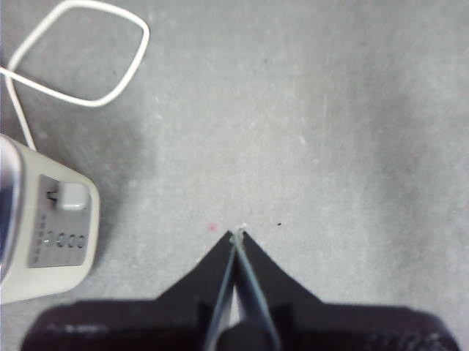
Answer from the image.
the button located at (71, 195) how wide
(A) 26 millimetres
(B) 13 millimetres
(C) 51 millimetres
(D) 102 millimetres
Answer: A
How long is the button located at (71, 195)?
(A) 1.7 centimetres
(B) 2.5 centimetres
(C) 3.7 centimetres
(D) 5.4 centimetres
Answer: C
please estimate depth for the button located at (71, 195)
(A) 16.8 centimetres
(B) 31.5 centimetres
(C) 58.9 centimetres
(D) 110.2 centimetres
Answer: B
